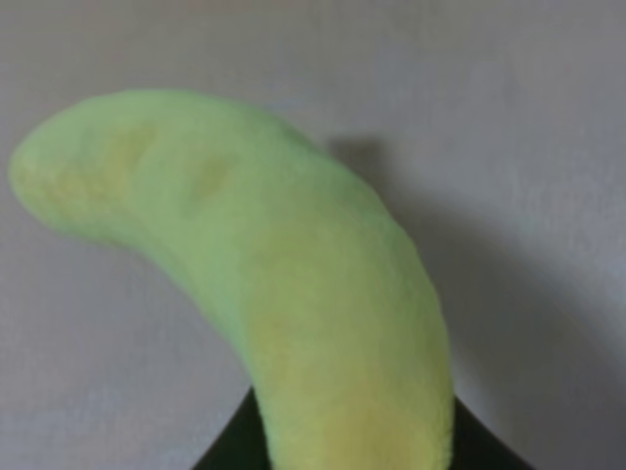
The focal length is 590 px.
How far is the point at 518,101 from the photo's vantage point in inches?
9.80

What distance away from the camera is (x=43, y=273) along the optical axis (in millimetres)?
252

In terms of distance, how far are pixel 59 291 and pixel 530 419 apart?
0.692ft

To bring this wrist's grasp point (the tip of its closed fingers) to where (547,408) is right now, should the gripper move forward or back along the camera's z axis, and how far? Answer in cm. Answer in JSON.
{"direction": "forward", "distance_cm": 9.4}

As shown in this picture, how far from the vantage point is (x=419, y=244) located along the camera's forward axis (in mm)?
238

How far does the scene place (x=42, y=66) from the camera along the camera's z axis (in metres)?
0.28

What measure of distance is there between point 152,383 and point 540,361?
0.481ft

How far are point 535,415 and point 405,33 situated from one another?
0.21 m

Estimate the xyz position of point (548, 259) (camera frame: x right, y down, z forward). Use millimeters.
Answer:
(89, 9, 229)

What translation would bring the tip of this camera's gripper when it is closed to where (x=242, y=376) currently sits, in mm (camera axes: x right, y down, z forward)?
(-31, 24, 110)

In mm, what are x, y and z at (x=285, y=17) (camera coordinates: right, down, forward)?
(-14, -100, 274)

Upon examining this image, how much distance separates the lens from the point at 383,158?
24.9cm

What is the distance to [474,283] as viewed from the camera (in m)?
0.23

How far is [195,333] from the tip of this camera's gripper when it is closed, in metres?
0.13

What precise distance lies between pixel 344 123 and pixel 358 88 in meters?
0.02

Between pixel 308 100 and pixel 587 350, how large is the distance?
0.489 ft

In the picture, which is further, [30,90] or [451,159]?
[30,90]

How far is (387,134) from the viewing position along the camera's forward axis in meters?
0.25

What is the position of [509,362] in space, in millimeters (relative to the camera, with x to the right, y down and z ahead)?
(71, 47, 221)

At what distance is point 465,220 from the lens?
0.24m

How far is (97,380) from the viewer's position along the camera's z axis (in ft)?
0.77

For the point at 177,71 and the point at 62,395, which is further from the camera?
the point at 177,71

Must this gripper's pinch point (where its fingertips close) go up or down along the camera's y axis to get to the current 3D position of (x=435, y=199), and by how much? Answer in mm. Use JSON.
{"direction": "up", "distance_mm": 45}

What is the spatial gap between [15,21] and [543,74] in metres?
0.25
